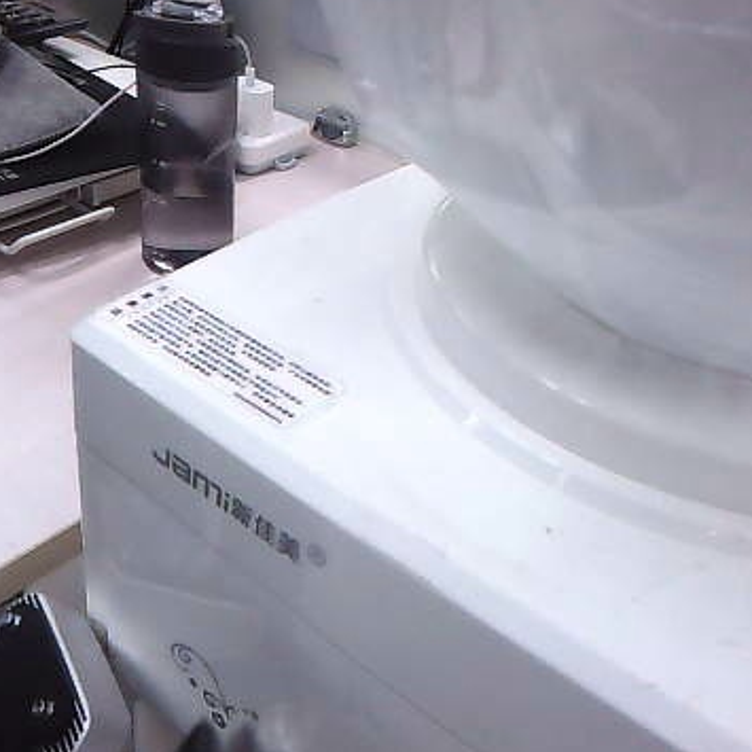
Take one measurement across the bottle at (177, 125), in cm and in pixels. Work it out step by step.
True size: about 6.5 cm
Edges: (143, 126), (236, 124)
Size in pixels = sqrt((236 - 143)^2 + (126 - 124)^2) = 93 px
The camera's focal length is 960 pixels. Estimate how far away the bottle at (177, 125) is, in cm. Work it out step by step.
Depth = focal length * true size / size in pixels = 960 * 6.5 / 93 = 67.1 cm
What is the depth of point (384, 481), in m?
0.251
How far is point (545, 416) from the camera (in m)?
0.262
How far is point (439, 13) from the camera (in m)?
0.213
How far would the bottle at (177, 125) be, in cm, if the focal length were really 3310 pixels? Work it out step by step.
Depth = focal length * true size / size in pixels = 3310 * 6.5 / 93 = 231.3 cm
